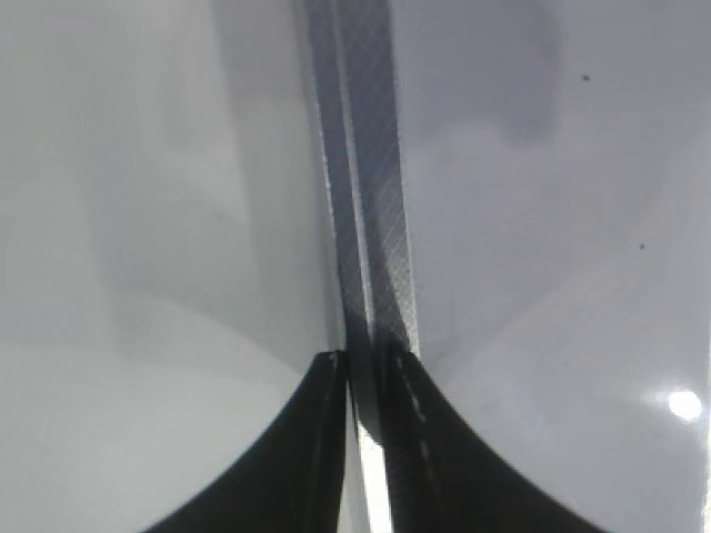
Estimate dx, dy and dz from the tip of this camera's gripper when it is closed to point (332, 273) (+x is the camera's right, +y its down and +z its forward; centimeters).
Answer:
(-0.7, -2.6, -0.6)

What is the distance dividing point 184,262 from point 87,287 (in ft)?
0.06

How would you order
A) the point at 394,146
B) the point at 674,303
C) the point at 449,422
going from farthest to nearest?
the point at 674,303 → the point at 394,146 → the point at 449,422

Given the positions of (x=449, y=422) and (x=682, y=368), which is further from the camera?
(x=682, y=368)

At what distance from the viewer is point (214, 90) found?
10.2 centimetres

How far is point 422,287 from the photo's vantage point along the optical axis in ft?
0.39

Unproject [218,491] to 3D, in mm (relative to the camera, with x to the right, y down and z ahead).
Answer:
(-17, 30, 69)

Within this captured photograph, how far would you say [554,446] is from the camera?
0.443ft

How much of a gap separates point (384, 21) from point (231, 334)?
0.227 ft

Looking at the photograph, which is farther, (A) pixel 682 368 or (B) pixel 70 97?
(A) pixel 682 368

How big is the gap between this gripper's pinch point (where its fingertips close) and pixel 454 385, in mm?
21

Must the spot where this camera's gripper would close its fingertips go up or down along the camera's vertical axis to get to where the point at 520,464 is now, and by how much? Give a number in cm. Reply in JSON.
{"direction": "down", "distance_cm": 2.2}

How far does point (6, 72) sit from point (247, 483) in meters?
0.08

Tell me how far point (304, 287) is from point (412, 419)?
39 millimetres

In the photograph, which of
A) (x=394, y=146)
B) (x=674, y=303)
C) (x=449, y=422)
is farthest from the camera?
(x=674, y=303)

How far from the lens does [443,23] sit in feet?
0.34

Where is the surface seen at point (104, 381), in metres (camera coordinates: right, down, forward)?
(-0.052, 0.028, 0.114)

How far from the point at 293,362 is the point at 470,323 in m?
0.04

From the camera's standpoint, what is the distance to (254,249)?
0.11m

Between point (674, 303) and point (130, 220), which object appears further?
point (674, 303)

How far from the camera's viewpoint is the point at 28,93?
0.10 metres

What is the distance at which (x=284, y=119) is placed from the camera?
4.10 inches

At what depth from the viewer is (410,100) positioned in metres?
0.11

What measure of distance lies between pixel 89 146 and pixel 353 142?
0.05m

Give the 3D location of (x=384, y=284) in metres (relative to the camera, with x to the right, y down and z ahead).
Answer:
(0.006, 0.008, 0.116)

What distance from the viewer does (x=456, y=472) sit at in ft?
0.24

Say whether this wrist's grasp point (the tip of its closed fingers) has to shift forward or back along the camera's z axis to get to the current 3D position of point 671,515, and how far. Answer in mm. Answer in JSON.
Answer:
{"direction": "forward", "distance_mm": 28}
